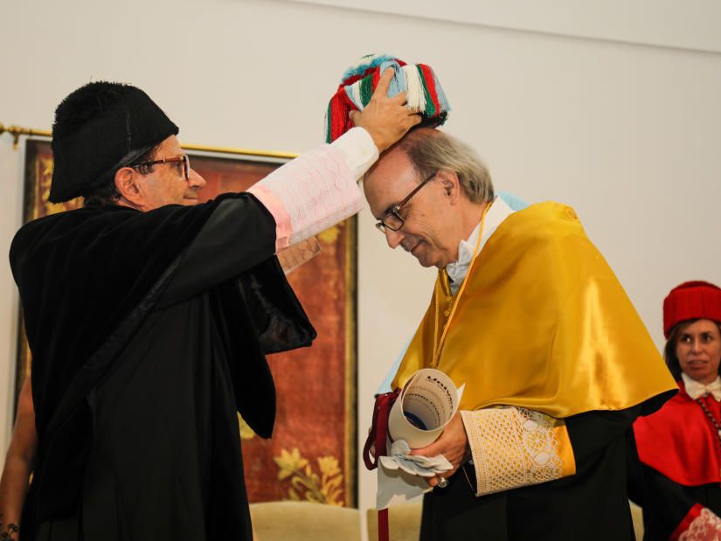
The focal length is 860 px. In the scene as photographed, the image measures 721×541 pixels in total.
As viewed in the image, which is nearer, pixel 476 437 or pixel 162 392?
pixel 162 392

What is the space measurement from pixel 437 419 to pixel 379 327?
283 centimetres

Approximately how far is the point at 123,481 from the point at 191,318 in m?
0.37

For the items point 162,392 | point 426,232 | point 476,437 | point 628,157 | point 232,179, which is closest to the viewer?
point 162,392

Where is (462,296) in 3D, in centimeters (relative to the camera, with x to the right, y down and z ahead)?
(31, 8, 264)

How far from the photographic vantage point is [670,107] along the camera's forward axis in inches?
227

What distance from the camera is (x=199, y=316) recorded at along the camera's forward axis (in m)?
1.89

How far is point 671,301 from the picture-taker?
468 centimetres

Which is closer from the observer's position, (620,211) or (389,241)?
(389,241)

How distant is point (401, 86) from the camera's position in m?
2.39

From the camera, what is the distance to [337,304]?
15.7 ft

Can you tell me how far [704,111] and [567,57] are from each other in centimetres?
104

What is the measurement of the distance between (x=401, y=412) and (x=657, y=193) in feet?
13.5

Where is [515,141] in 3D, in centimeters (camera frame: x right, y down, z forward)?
(97, -81, 541)

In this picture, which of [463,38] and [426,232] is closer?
[426,232]

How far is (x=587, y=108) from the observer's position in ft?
18.4

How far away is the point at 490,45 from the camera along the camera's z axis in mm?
5472

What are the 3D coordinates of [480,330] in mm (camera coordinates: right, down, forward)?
(343, 173, 2488)

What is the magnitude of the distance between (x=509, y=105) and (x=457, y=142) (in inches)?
114

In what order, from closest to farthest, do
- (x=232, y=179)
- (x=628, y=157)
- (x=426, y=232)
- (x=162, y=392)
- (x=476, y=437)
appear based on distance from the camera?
(x=162, y=392), (x=476, y=437), (x=426, y=232), (x=232, y=179), (x=628, y=157)

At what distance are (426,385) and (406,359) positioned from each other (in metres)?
0.81

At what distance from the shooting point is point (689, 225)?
18.6 feet

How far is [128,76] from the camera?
4.71 m
